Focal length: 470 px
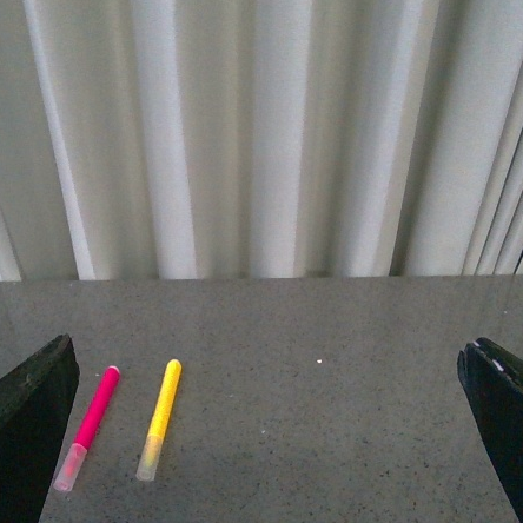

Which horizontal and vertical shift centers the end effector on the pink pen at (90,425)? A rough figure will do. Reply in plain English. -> The offset is 129 mm to the left and 283 mm down.
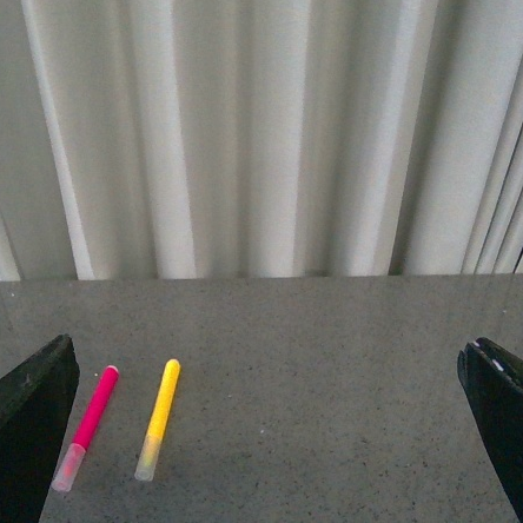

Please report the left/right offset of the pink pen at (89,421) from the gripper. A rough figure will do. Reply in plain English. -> 131 mm to the left to line up with the pink pen at (89,421).
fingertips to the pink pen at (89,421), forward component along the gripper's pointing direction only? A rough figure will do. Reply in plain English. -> Close to 212 mm.
